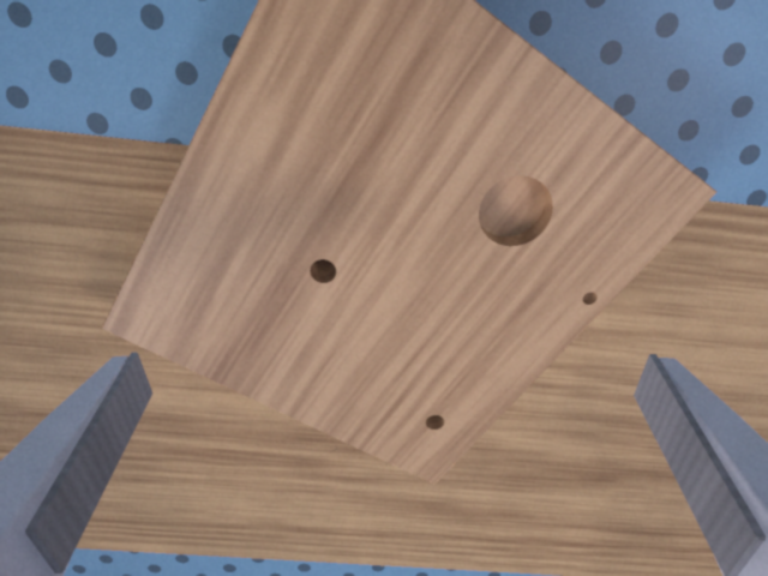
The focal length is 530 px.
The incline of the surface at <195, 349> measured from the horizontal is 0 deg.
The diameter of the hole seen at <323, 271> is 0.4 in.
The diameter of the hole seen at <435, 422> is 0.4 in.
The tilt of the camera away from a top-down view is 28 deg.
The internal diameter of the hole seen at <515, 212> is 1.1 in.
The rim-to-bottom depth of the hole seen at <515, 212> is 0.4 in.
